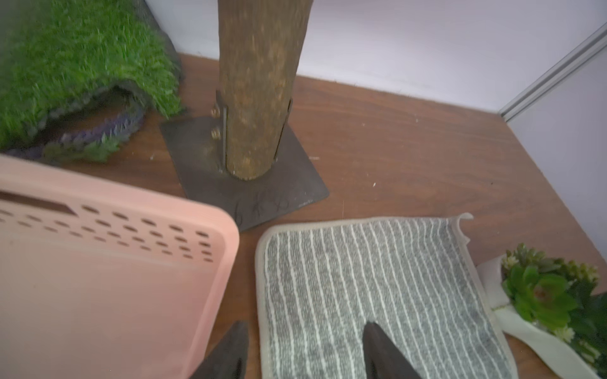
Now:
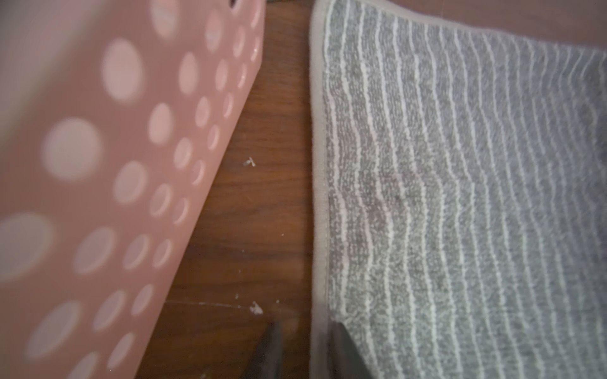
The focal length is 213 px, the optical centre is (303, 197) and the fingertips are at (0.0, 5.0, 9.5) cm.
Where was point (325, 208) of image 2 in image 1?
out of view
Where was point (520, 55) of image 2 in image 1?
[394, 234]
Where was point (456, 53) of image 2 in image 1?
[353, 243]
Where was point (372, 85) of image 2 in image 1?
[299, 284]
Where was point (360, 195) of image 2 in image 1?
[295, 374]
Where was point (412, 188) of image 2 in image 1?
[330, 362]
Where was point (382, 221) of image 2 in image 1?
out of view
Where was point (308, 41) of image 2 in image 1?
[254, 268]
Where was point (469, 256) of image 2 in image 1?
out of view
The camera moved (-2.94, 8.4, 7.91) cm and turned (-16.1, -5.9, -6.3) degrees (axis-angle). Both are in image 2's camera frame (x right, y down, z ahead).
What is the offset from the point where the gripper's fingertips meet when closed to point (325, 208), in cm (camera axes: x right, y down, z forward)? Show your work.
Match in image 1: out of view, so can't triangulate
Estimated depth ≈ 11.2 cm
Right of the camera = (x - centre x) · depth / focal length = (325 - 303) · 11.2 / 213 = 1.2 cm
Down from the camera = (y - centre y) · depth / focal length = (208 - 197) · 11.2 / 213 = 0.6 cm
Offset = (right, down, depth) - fingertips = (1.2, 0.6, 11.2) - (0.0, 5.0, 9.5) = (1.2, -4.4, 1.7) cm
Between the fingers? no
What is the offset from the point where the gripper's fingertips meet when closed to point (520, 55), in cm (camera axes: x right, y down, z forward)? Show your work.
Match in image 1: (394, 234)
Lens distortion: small, but non-square pixels can throw off triangulation
Estimated depth ≈ 15.3 cm
Right of the camera ≈ 15.7 cm
Down from the camera ≈ -9.7 cm
Offset = (right, down, depth) - fingertips = (15.7, -9.7, 15.3) - (0.0, 5.0, 9.5) = (15.7, -14.7, 5.8) cm
Between the fingers? no
